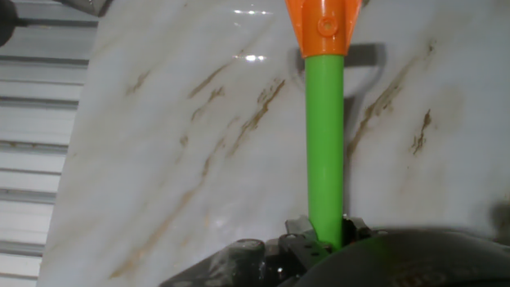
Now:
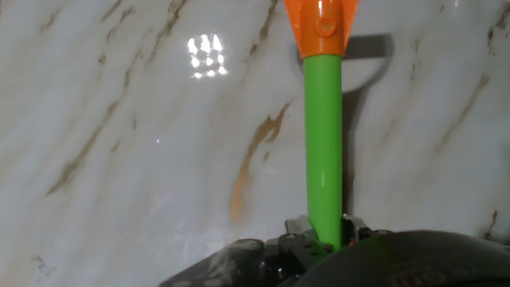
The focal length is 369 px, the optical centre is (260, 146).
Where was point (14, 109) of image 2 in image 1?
[90, 174]
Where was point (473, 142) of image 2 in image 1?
out of view
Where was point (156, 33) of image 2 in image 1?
[242, 123]
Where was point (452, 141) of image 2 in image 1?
out of view
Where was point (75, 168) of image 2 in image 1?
[141, 255]
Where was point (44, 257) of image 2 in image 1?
out of view
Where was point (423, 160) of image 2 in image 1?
out of view
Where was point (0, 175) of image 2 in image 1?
[67, 244]
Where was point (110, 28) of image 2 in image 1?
[197, 107]
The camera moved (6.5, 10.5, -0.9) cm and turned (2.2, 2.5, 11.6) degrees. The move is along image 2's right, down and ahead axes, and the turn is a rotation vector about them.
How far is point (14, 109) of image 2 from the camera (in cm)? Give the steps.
Match in image 1: (90, 174)
Lens distortion: small
Corrected for the turn = (90, 174) rotated by (-2.2, -2.5, -11.6) degrees = (80, 225)
Parallax in y = 225 − 109 = 116 px
Pixels from centre = 225 − 146 = 79 px
Depth = (focal length × move down − pixels from centre × move ahead) / parallax = (369 × 10.5 − 79 × (-0.9)) / 116 = (3874.5 − (-71.1)) / 116 = 3945.6 / 116 = 34.0 cm
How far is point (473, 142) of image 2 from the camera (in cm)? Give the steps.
Match in image 1: out of view, so can't triangulate
Depth ≈ 29.4 cm
